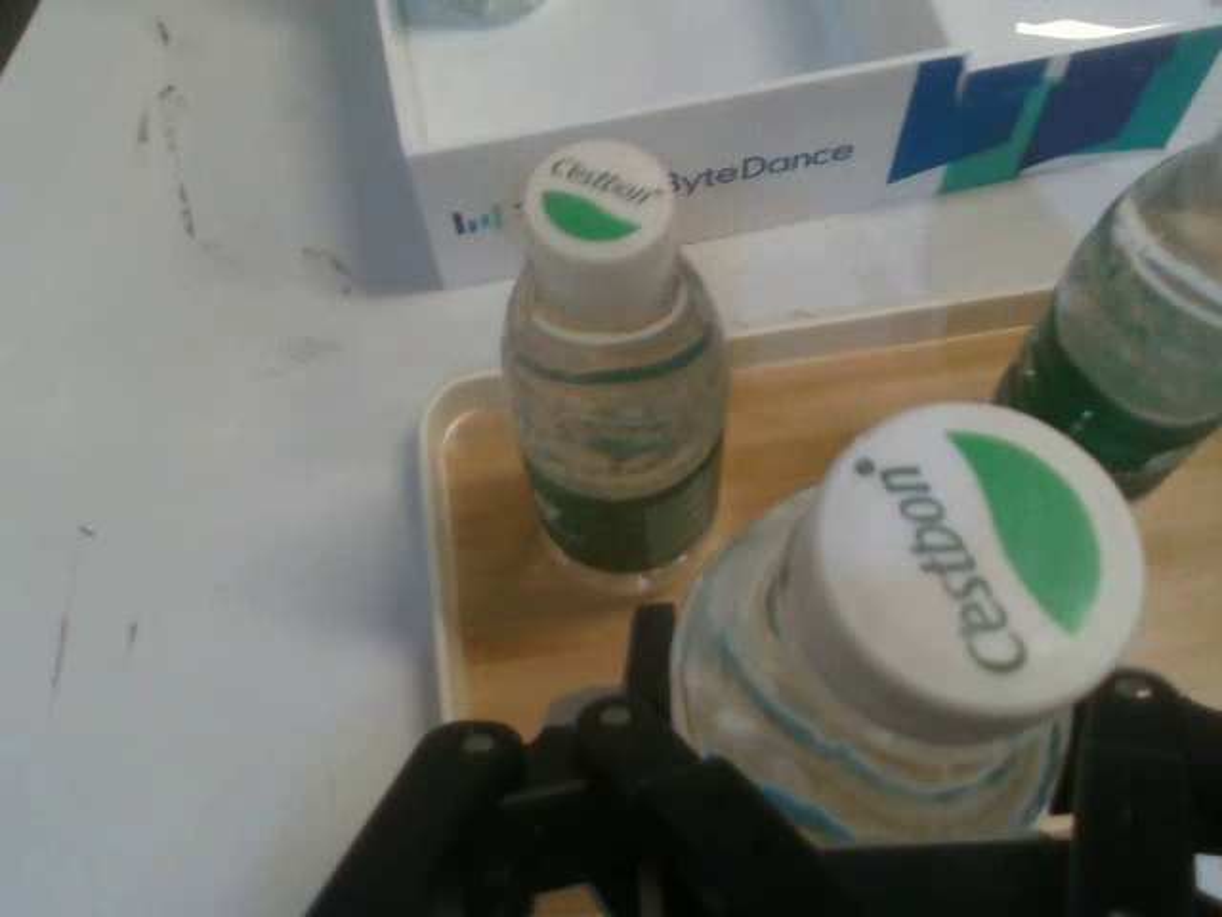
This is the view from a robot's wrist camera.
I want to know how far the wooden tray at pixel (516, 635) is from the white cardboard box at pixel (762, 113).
19.8 cm
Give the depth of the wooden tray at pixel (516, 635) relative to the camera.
38.8 cm
